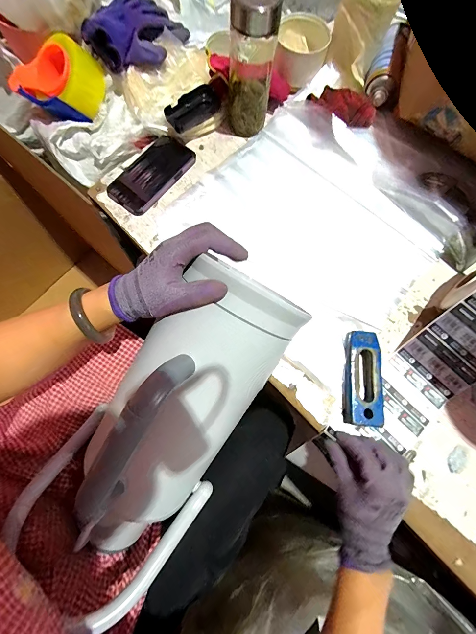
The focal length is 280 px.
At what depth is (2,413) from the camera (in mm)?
453

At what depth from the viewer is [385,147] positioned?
20.43 inches

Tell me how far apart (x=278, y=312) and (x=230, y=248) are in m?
0.085

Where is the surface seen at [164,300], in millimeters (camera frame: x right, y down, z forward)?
(-73, -17, 275)

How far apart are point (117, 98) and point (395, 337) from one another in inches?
26.08

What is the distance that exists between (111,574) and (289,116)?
30.54 inches

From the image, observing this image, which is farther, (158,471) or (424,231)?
(424,231)

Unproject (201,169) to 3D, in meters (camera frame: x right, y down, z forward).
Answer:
(-0.070, -0.277, 0.521)

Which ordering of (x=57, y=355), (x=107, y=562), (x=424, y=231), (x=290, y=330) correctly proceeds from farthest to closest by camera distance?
(x=424, y=231)
(x=107, y=562)
(x=57, y=355)
(x=290, y=330)

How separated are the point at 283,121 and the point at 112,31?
318 millimetres

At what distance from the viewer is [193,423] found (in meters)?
0.301

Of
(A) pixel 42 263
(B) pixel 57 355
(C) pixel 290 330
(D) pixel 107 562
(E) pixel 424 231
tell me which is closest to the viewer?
(C) pixel 290 330

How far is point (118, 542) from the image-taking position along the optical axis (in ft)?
1.223

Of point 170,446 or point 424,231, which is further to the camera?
point 424,231

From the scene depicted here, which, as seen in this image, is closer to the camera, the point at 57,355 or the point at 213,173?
the point at 57,355

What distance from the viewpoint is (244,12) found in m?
0.387

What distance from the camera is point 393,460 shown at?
364 millimetres

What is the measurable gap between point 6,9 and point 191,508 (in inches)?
35.01

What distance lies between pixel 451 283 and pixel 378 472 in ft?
1.142

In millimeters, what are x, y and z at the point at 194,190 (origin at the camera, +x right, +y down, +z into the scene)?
(-80, -234, 512)

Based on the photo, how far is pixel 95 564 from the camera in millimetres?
365

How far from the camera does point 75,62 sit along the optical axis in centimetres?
47.1

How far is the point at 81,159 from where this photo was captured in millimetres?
528
